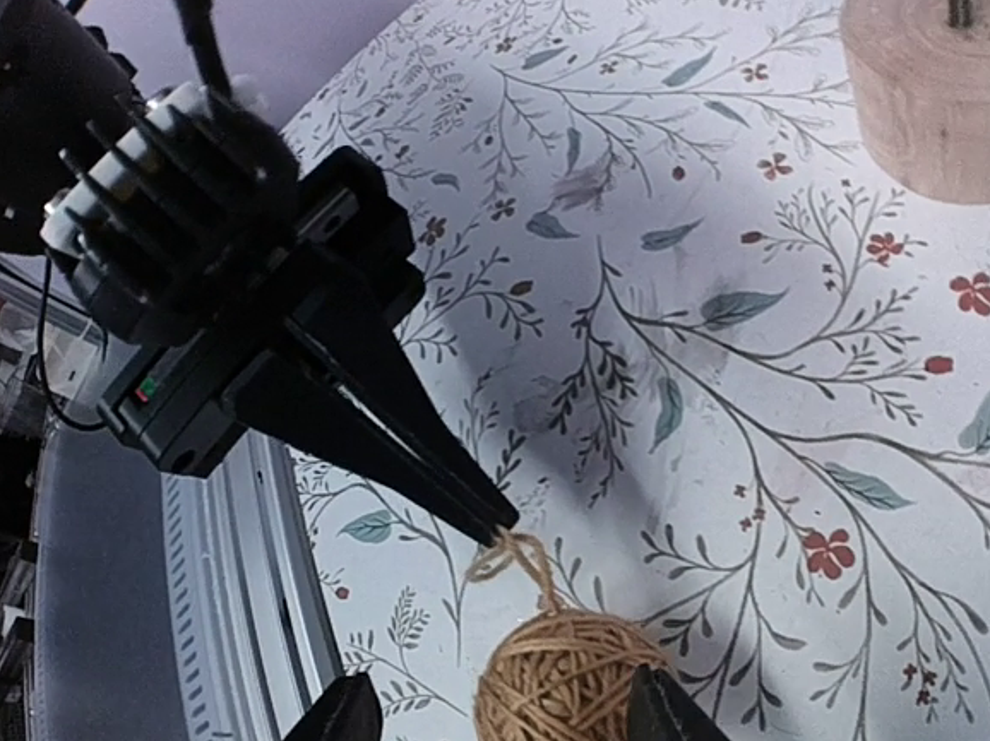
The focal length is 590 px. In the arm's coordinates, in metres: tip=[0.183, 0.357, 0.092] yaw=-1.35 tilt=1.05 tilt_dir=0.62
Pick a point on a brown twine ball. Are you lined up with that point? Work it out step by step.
Brown twine ball: pixel (552, 695)
Where the gripper would land if it went straight down: (585, 694)
Error right in the image ≈ -0.008 m
Error up in the image ≈ 0.001 m
Image right, in the arm's axes = (cos(yaw), sin(yaw)) = (cos(-1.35), sin(-1.35)) = (0.219, -0.976)
Image up, in the arm's axes = (-sin(yaw), cos(yaw)) = (0.976, 0.219)
Move = error right · image right + error up · image up = -0.008 · (0.219, -0.976) + 0.001 · (0.976, 0.219) = (-0.001, 0.008) m
Target = tip + move = (0.183, 0.357) + (-0.001, 0.008) = (0.182, 0.365) m
Length of the move = √((-0.001)² + 0.008²) = 0.008 m
Lined up (within 0.02 m)? 0.008 < 0.02, so yes
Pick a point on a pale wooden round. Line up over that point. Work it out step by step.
Pale wooden round: pixel (944, 96)
Where the gripper would land if it went straight down: (585, 694)
Error right in the image ≈ 0.132 m
Error up in the image ≈ 0.133 m
Image right, in the arm's axes = (cos(yaw), sin(yaw)) = (cos(-1.35), sin(-1.35)) = (0.219, -0.976)
Image up, in the arm's axes = (-sin(yaw), cos(yaw)) = (0.976, 0.219)
Move = error right · image right + error up · image up = 0.132 · (0.219, -0.976) + 0.133 · (0.976, 0.219) = (0.159, -0.100) m
Target = tip + move = (0.183, 0.357) + (0.159, -0.100) = (0.342, 0.257) m
Length of the move = √(0.159² + (-0.100)²) = 0.188 m
Already lined up (within 0.02 m)? 0.188 ≥ 0.02, so no
